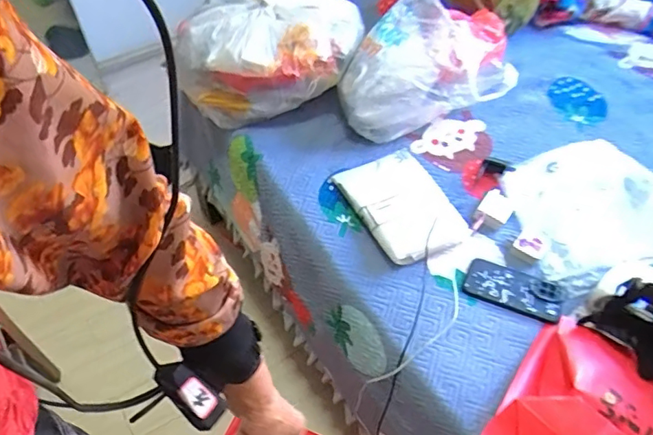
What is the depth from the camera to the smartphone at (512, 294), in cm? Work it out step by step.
Opposite edges: (465, 273), (562, 308)
Real size parallel to the image plane ≈ 17.9 cm
Size in the image = √((562 - 465)² + (308 - 273)²) = 103 px
Focal length ≈ 520 px
Depth = focal length · real size / size in the image = 520 · 17.9 / 103 = 90.4 cm
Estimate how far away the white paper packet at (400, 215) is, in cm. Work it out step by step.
Opposite edges: (369, 162), (435, 254)
Real size parallel to the image plane ≈ 21.7 cm
Size in the image = √((435 - 369)² + (254 - 162)²) = 113 px
Depth = focal length · real size / size in the image = 520 · 21.7 / 113 = 99.9 cm
